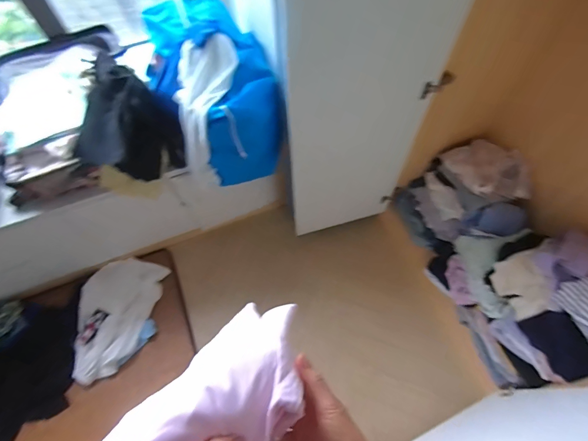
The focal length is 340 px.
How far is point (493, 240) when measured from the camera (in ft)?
3.82

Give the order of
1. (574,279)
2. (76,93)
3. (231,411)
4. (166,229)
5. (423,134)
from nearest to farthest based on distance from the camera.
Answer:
(231,411)
(574,279)
(76,93)
(423,134)
(166,229)

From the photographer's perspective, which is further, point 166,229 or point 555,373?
point 166,229

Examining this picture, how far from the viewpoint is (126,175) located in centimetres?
113.2

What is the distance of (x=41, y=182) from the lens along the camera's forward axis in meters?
1.07

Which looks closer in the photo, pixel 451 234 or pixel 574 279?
pixel 574 279

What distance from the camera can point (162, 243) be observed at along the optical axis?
59.84 inches

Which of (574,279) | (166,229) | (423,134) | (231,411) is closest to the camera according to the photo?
(231,411)

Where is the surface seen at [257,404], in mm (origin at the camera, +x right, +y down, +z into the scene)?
(-36, 186, 340)

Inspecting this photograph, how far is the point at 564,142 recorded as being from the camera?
1.13 meters

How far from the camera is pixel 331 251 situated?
150.8cm

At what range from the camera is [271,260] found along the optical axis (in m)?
1.51

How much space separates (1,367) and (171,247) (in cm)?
78.9

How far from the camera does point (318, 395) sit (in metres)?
0.37

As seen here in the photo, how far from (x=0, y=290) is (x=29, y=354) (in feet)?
0.95

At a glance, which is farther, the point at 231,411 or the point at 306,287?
the point at 306,287

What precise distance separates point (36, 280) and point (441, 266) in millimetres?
1700

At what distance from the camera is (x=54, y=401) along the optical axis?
52.54 inches

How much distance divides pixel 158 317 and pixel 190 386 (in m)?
1.19

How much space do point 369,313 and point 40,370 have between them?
1.37 meters

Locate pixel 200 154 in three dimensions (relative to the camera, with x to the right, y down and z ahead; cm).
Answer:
(-29.0, -20.5, 104.5)

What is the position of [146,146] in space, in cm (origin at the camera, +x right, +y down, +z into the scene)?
(-46.0, -23.2, 105.6)

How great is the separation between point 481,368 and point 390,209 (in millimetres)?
695
